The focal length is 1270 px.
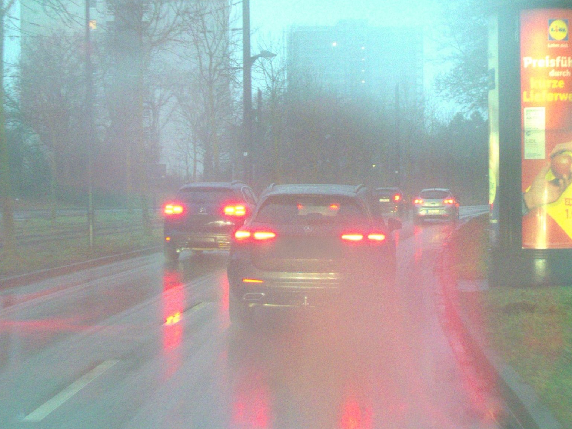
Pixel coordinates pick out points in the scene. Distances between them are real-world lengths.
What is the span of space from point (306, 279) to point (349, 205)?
0.89 m

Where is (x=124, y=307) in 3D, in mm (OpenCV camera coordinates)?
(-1667, 948, 13069)

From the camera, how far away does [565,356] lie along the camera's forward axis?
1070cm

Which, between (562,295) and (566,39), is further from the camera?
(566,39)

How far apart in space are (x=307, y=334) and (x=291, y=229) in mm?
1103

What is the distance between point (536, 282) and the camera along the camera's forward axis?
18022mm

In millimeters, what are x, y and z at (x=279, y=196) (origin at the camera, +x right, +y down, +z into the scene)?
(-66, -188, 13199)

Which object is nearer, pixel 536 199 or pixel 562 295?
pixel 562 295

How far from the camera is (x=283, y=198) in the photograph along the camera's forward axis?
13.2 m

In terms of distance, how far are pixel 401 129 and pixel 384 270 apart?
146cm

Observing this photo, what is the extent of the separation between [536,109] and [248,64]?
2487 centimetres

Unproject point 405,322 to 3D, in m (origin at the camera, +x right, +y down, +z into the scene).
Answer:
(1.23, 1.10, 13.04)

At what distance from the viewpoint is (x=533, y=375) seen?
399 inches

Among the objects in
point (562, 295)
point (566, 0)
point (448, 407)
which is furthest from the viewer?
point (566, 0)

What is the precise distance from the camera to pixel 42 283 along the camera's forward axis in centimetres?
2014

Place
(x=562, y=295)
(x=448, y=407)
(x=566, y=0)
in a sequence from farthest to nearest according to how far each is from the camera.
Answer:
1. (x=566, y=0)
2. (x=562, y=295)
3. (x=448, y=407)

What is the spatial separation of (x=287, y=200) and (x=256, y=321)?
50.9 inches

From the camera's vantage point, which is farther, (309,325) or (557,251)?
(557,251)

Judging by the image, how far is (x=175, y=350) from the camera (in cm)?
1302

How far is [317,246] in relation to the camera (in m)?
13.2

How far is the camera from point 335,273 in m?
13.1

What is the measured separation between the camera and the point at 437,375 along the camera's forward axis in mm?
13063

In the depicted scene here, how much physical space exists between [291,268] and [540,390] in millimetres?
4361
